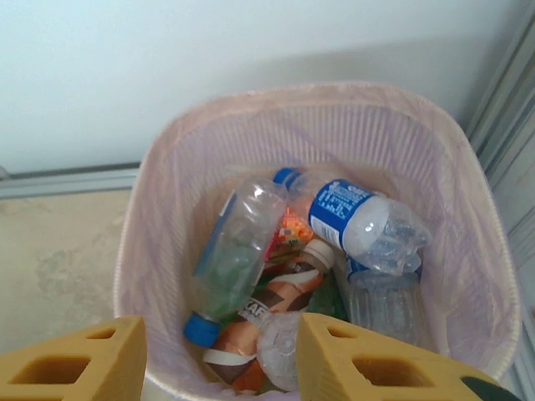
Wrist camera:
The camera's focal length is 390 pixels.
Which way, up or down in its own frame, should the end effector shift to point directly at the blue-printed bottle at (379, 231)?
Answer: You'd move down.
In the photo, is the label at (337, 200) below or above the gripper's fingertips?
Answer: The label at (337, 200) appears above the gripper's fingertips in the photo.
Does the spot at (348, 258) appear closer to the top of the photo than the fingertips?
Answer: Yes.
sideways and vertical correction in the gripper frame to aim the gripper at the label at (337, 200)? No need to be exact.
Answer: Go 0.10 m right and 0.08 m down.
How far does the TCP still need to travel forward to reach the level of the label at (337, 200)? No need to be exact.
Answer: Looks like 0.22 m.
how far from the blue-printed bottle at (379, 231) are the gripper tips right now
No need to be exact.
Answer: I estimate 0.24 m.
